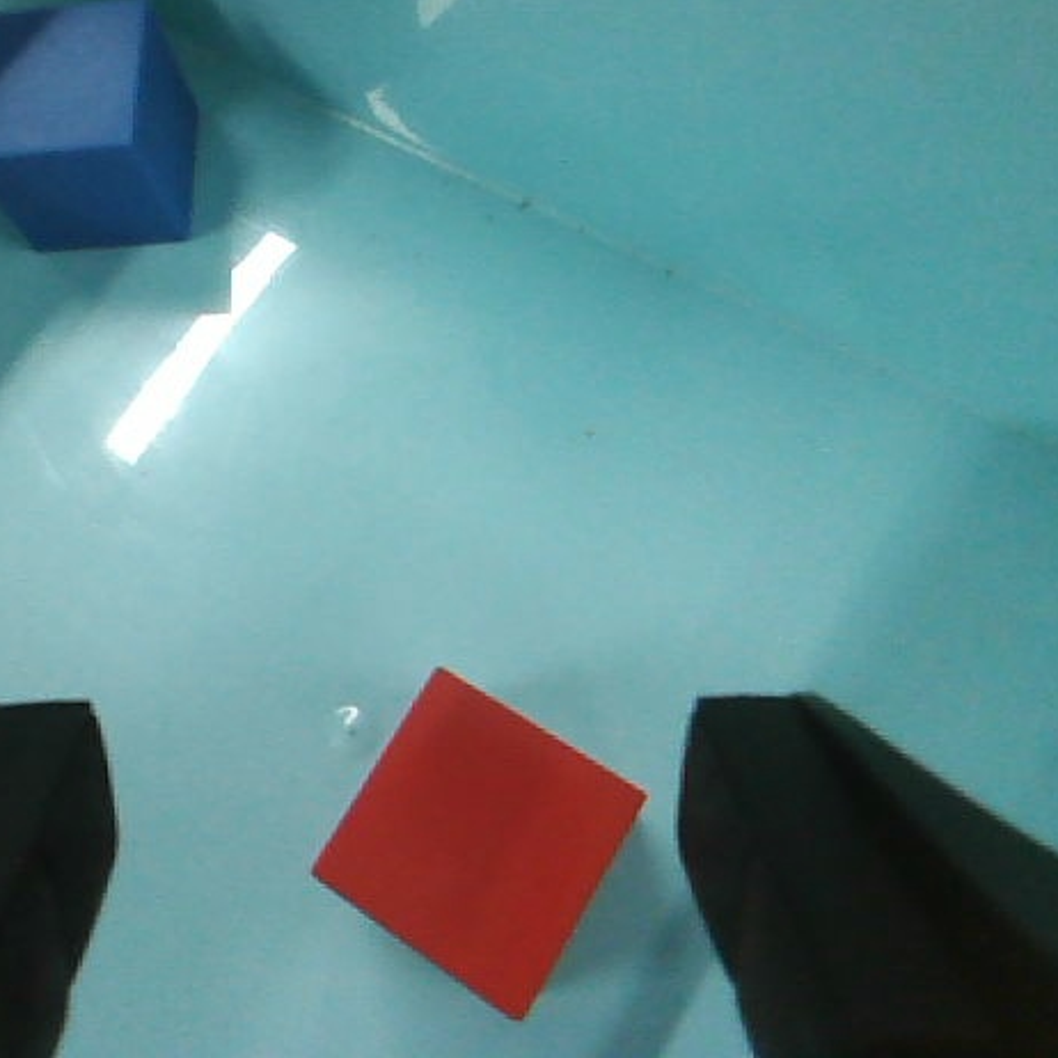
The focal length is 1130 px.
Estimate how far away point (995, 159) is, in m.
0.160
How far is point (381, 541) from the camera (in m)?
0.218
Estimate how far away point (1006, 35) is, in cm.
14.2
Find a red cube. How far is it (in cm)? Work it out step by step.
Location: (479, 834)
Endpoints: (370, 776), (585, 908)
Span in the image = √((585 − 370)² + (908 − 776)²) = 252 px
True span ≈ 3.5 cm
Distance = focal length × true span / span in the image = 1130 × 3.5 / 252 = 15.7 cm
